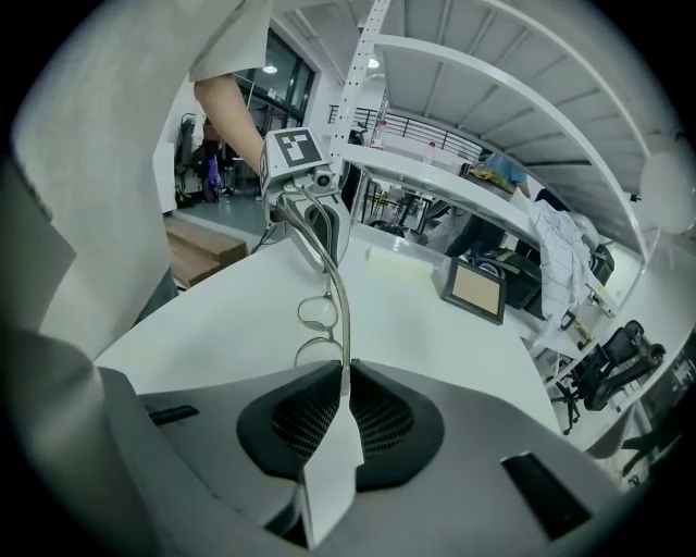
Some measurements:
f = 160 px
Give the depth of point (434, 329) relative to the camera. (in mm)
Roughly 237 mm from the viewpoint.
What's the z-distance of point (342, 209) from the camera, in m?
0.227 m or so.
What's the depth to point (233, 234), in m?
It's roughly 1.504 m from the lens.
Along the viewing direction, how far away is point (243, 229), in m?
1.575 m from the camera.
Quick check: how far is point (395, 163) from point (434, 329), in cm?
Approximately 44.3 cm.
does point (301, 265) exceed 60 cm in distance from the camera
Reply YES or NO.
NO
